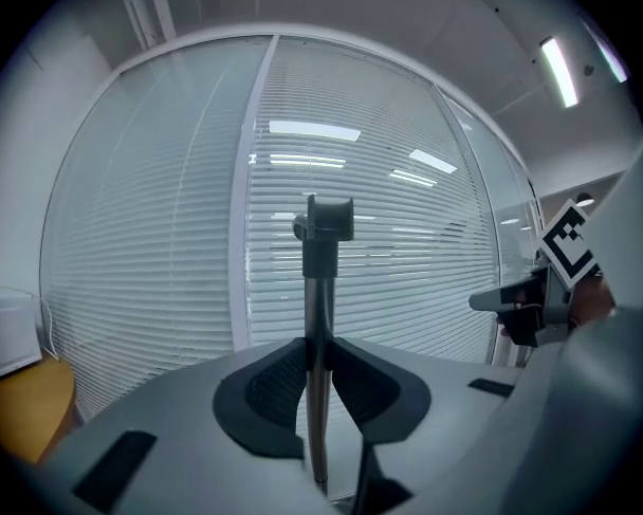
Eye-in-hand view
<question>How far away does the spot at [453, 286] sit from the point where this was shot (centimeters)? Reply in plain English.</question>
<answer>Depth: 41.5 centimeters.</answer>
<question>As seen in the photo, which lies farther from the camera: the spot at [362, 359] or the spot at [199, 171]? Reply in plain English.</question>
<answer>My answer is the spot at [199, 171].</answer>
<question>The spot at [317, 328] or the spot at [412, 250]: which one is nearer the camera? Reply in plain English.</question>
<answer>Pretty sure it's the spot at [317, 328].</answer>
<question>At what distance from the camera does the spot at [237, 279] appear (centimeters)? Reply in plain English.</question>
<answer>Estimated at 28.8 centimeters.</answer>
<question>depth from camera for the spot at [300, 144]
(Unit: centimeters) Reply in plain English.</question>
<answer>35.2 centimeters, roughly.</answer>
